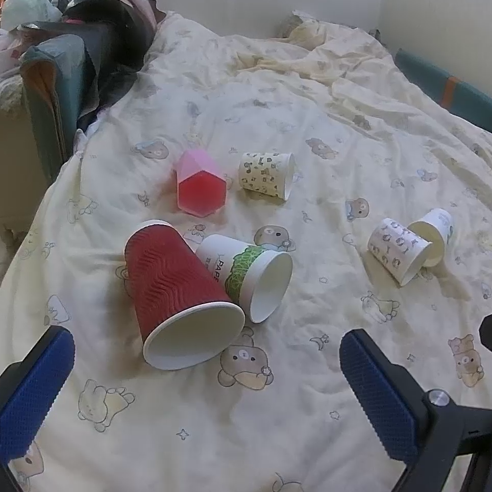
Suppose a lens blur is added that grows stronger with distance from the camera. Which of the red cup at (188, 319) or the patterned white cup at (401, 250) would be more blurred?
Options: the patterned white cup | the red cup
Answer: the patterned white cup
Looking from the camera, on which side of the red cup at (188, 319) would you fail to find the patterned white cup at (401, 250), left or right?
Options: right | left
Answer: left
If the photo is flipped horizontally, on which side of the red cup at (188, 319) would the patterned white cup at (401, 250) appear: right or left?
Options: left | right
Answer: left
